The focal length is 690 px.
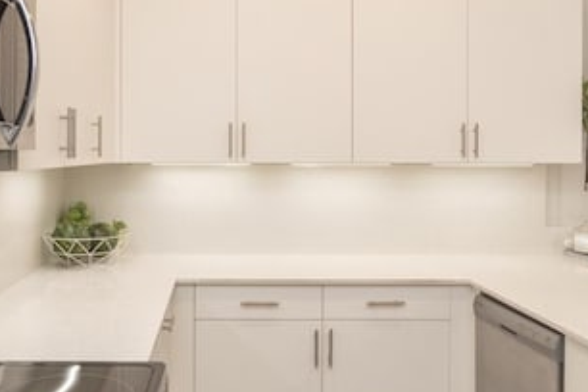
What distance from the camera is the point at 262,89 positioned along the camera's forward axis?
2975 millimetres

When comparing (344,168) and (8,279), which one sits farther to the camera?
(344,168)

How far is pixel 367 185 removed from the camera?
3.36m

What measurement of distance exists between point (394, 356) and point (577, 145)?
1.23 m

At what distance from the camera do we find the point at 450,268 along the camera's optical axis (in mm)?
3072

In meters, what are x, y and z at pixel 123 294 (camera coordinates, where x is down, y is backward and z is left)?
(0.34, -2.29, 0.58)

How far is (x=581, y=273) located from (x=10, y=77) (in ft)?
8.07

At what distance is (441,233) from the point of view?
3407 mm

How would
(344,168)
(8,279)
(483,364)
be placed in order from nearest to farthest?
(8,279) < (483,364) < (344,168)

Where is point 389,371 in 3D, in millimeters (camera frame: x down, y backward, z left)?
(705, -2856, -372)

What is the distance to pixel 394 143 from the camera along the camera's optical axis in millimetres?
3048

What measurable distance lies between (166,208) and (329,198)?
79 cm

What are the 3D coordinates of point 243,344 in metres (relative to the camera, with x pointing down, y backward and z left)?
(0.60, -2.78, 0.21)

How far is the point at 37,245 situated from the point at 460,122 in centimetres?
187

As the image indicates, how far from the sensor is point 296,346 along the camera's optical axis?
9.20 ft

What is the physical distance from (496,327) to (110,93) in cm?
175

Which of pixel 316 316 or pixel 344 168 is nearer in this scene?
pixel 316 316

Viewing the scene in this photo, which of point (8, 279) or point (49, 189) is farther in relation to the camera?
point (49, 189)

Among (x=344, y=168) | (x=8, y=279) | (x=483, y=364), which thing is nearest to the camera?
(x=8, y=279)

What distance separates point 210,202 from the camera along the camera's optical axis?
3.29 meters

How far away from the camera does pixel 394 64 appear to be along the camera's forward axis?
3029mm

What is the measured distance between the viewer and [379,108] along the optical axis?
3.03 metres

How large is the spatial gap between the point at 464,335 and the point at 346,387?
514 mm
